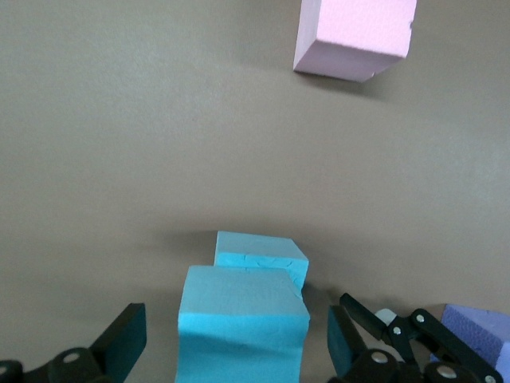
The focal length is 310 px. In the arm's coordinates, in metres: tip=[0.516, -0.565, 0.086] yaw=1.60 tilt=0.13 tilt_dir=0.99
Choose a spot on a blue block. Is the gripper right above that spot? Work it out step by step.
Blue block: pixel (237, 249)
Going straight down, the gripper lands at: (238, 311)
Gap right in the picture: about 0.002 m
Gap up in the picture: about 0.022 m
Picture right, in the arm's axes = (cos(yaw), sin(yaw)) = (cos(1.60), sin(1.60)) = (-0.029, 1.000)
Picture up, in the arm's axes = (-sin(yaw), cos(yaw)) = (-1.000, -0.029)
Move = gap right * picture right + gap up * picture up = 0.002 * (-0.029, 1.000) + 0.022 * (-1.000, -0.029) = (-0.022, 0.001) m
New position = tip + move = (0.516, -0.565) + (-0.022, 0.001) = (0.494, -0.564) m
Length of the move = sqrt((-0.022)^2 + 0.001^2) = 0.022 m
Lined up (within 0.02 m)? 0.022 >= 0.02, so no
